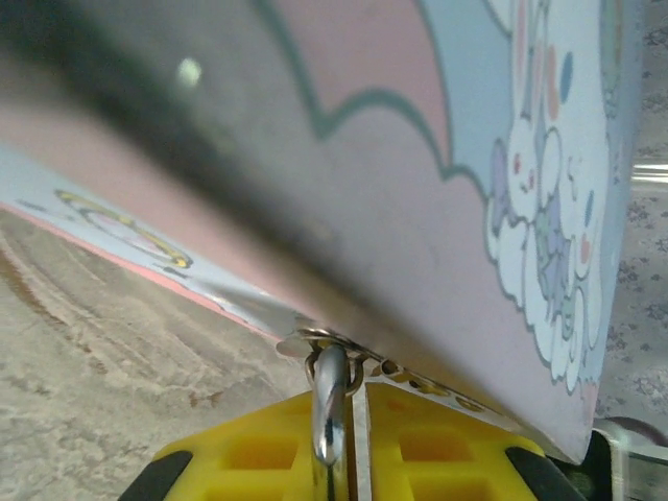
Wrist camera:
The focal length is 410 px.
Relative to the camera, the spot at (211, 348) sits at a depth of 118 millimetres.
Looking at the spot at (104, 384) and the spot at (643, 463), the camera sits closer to the spot at (104, 384).
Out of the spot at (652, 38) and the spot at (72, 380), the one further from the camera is the spot at (652, 38).
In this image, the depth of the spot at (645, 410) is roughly 570 millimetres.
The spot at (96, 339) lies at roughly 90 millimetres from the camera.
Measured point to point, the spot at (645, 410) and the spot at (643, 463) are 560 millimetres apart.
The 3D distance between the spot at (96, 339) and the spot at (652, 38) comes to 700 millimetres.
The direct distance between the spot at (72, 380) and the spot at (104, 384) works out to 8 millimetres.
